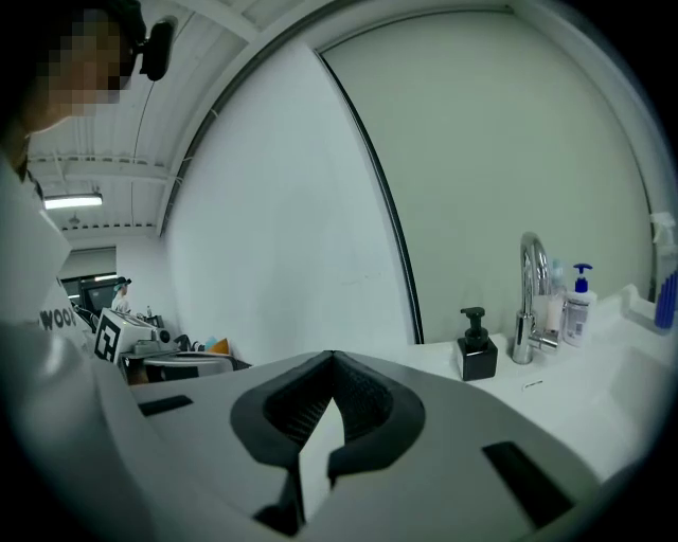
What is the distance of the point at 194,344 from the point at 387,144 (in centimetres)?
240.3

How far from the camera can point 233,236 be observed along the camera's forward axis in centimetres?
71.9

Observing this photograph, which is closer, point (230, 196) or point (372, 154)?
point (372, 154)

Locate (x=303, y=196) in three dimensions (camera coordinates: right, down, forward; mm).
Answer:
(-102, -249, 480)

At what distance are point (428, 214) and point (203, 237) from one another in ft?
4.44

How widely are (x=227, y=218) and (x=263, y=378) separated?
934 mm

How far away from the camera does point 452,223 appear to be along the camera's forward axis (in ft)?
1.41

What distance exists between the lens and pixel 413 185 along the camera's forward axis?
0.47 metres

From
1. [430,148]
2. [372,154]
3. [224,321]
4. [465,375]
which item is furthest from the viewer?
[224,321]

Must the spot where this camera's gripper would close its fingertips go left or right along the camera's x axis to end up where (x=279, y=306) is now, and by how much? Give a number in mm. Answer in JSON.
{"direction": "left", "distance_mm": 209}

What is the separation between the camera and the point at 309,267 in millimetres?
497

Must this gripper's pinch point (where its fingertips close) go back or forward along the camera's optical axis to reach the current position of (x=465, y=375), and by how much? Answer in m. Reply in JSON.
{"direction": "forward", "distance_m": 0.116}

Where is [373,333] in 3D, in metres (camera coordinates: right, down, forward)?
(0.104, 0.164, 0.417)

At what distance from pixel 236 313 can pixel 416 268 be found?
89.3 centimetres

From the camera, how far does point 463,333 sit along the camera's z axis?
439 mm

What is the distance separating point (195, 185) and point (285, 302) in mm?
1484

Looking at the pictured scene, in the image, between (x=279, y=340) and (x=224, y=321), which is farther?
(x=224, y=321)

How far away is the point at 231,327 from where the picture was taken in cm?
85.3

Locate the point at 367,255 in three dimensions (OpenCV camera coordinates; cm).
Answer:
(8.1, -4.6, 40.2)

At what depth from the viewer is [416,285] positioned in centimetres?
50.6

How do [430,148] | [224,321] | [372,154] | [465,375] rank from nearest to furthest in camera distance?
[465,375] < [430,148] < [372,154] < [224,321]

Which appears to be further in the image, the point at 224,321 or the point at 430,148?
the point at 224,321

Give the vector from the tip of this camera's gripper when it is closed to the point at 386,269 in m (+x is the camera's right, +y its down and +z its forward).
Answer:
(0.131, -0.064, 0.276)

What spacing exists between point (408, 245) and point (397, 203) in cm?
14.8

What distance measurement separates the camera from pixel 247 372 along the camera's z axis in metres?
0.08

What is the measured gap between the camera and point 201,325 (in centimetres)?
123.4

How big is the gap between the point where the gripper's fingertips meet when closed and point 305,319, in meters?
0.45
